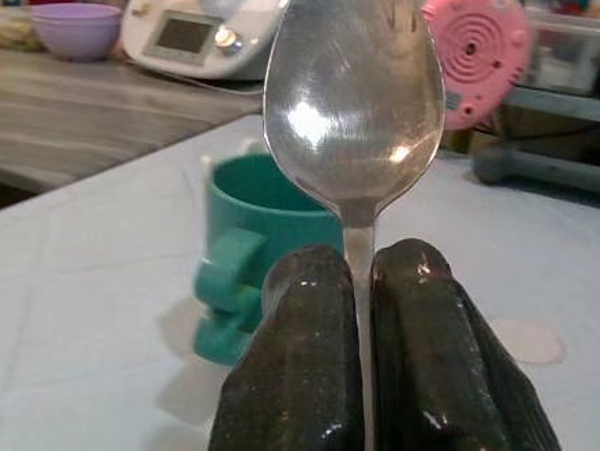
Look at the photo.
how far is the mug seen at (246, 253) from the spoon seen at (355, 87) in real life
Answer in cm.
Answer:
Roughly 11.0 cm in a straight line.
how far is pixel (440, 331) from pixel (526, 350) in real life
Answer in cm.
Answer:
Roughly 27.5 cm in a straight line.
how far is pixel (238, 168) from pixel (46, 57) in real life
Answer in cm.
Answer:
Roughly 85.5 cm in a straight line.
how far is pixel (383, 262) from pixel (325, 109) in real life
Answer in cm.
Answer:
Roughly 4.1 cm in a straight line.
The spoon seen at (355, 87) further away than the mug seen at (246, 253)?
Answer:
No
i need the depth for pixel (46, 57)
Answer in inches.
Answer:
I'd estimate 38.5 in.
